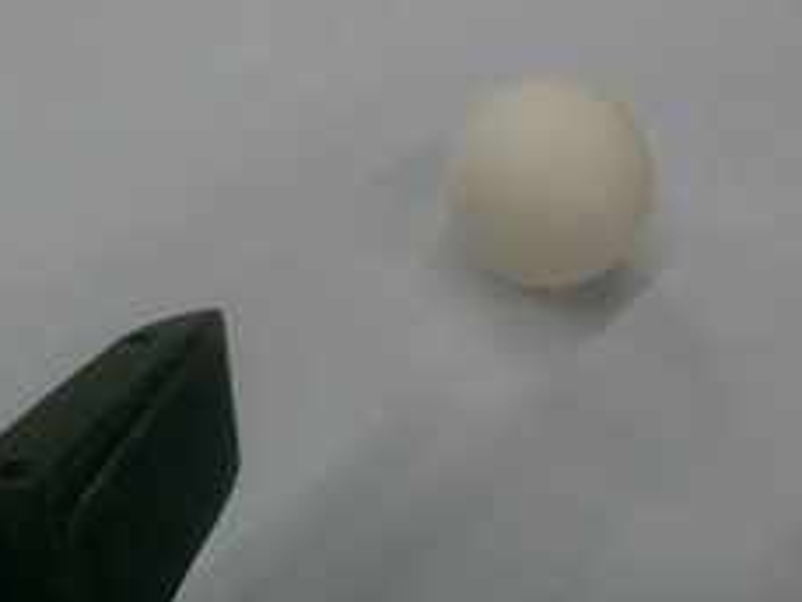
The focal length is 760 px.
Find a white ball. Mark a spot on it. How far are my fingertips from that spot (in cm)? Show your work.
Where the fingertips would meet: at (545, 348), depth ≈ 11.4 cm
White ball: at (548, 183), depth ≈ 13.2 cm
Ahead = object depth - fingertip depth = 13.2 - 11.4 = 1.8 cm
Right of the fingertips ≈ 0.2 cm
Down from the fingertips ≈ -2.7 cm
Straight-line distance = √(ahead² + right² + down²) = √(1.8² + 0.2² + (-2.7)²) = 3.3 cm
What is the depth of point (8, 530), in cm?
6.0
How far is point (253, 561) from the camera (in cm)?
12.2
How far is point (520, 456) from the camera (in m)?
0.137
